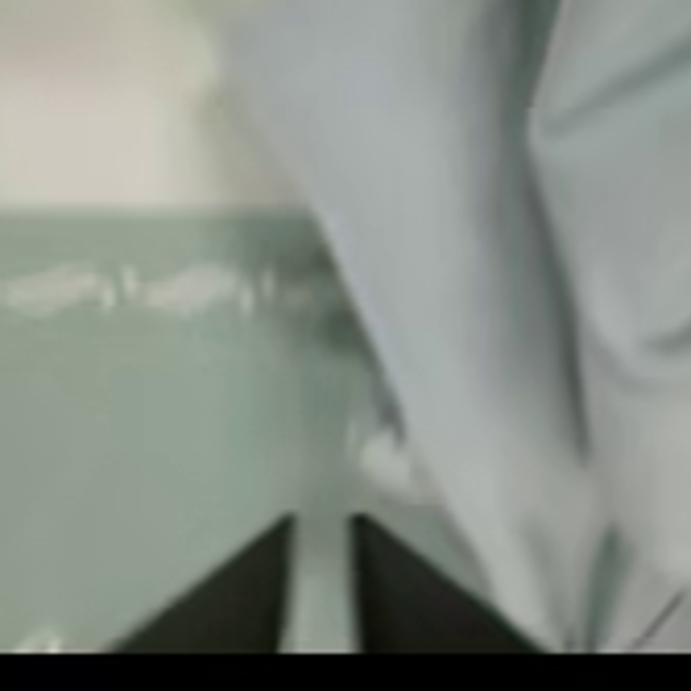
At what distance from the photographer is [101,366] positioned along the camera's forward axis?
10.11 inches

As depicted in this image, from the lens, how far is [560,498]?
22.8 centimetres

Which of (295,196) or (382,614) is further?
(295,196)

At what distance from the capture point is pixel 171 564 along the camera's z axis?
0.276 metres

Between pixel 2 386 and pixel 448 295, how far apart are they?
12.8cm

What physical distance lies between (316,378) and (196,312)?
0.038 meters

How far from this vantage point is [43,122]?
0.238 meters

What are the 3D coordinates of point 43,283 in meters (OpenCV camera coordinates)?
(-0.080, -0.016, 0.249)

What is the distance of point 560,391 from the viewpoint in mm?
219

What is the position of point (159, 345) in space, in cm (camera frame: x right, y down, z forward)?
(-5.0, 0.0, 25.6)

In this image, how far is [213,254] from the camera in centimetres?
24.9

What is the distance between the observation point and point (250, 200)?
0.246 metres

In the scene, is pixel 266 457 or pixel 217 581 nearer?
pixel 217 581

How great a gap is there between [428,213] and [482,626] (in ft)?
0.330

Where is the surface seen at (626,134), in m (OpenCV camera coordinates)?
(0.057, -0.043, 0.196)

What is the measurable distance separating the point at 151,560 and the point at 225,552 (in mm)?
22

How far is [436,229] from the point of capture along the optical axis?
0.692 ft

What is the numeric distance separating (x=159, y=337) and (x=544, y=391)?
10.3 cm

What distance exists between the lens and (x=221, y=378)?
0.851ft

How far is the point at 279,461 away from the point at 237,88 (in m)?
0.103

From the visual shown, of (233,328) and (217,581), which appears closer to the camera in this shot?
(217,581)
